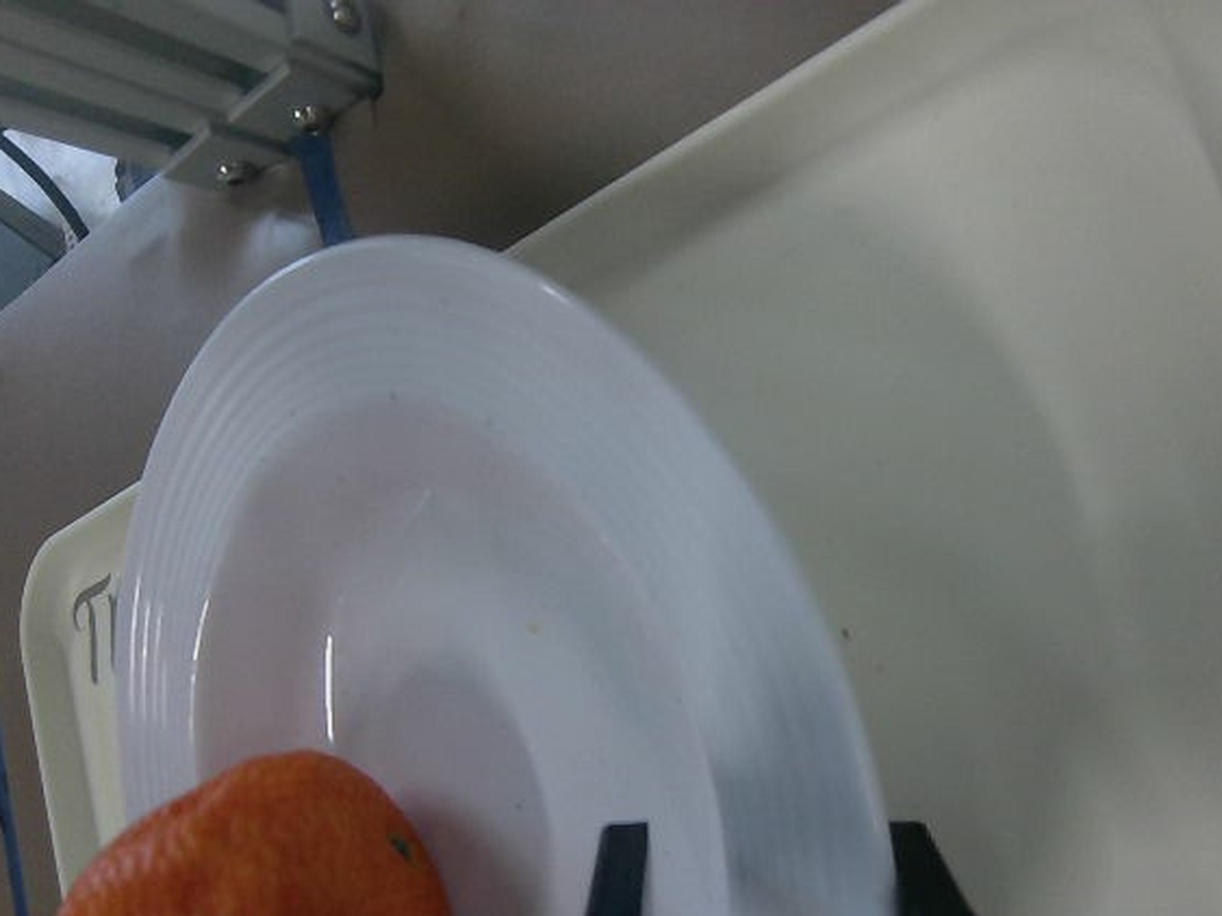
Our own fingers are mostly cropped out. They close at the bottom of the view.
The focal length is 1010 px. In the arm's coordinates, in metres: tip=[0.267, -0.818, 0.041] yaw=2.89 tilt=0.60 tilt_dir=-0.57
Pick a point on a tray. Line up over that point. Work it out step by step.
Tray: pixel (1073, 435)
Going straight down, the gripper lands at: (760, 884)
Gap right in the image ≈ 0.044 m
Gap up in the image ≈ 0.071 m
Image right, in the arm's axes = (cos(yaw), sin(yaw)) = (cos(2.89), sin(2.89)) = (-0.969, 0.249)
Image up, in the arm's axes = (-sin(yaw), cos(yaw)) = (-0.249, -0.969)
Move = gap right · image right + gap up · image up = 0.044 · (-0.969, 0.249) + 0.071 · (-0.249, -0.969) = (-0.060, -0.058) m
New position = tip + move = (0.267, -0.818) + (-0.060, -0.058) = (0.207, -0.876) m
Distance to move = √((-0.060)² + (-0.058)²) = 0.083 m
Lined up before the move (within 0.02 m)? 0.083 ≥ 0.02, so no
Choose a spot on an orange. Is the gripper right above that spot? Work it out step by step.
Orange: pixel (250, 899)
Going straight down, the gripper lands at: (760, 884)
Gap right in the image ≈ -0.091 m
Gap up in the image ≈ -0.008 m
Image right, in the arm's axes = (cos(yaw), sin(yaw)) = (cos(2.89), sin(2.89)) = (-0.969, 0.249)
Image up, in the arm's axes = (-sin(yaw), cos(yaw)) = (-0.249, -0.969)
Move = gap right · image right + gap up · image up = -0.091 · (-0.969, 0.249) + (-0.008) · (-0.249, -0.969) = (0.090, -0.015) m
New position = tip + move = (0.267, -0.818) + (0.090, -0.015) = (0.357, -0.833) m
Distance to move = √(0.090² + (-0.015)²) = 0.091 m
Lined up (within 0.02 m)? 0.091 ≥ 0.02, so no
